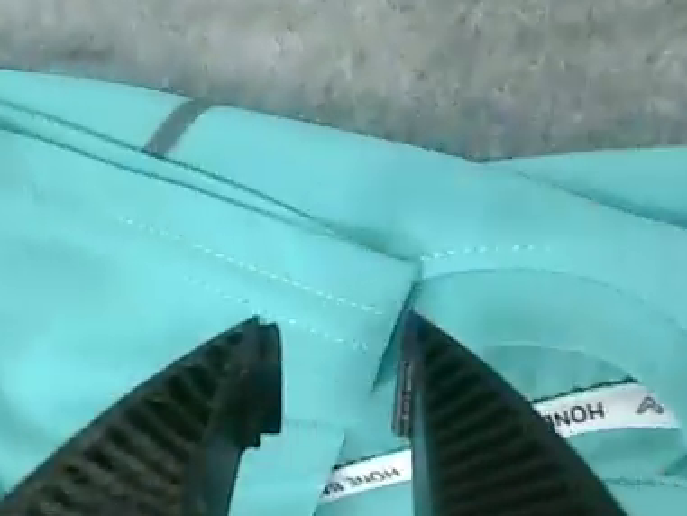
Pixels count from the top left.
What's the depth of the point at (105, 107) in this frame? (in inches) Roughly 6 in from the viewpoint.
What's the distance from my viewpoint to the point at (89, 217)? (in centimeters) It's 16 cm away.
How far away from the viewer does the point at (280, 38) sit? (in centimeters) The depth is 15 cm.
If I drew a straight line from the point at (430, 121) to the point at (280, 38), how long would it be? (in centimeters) Roughly 3 cm in a straight line.
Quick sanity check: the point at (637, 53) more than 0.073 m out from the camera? yes
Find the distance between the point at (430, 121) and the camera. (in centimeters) Roughly 16 cm from the viewpoint.
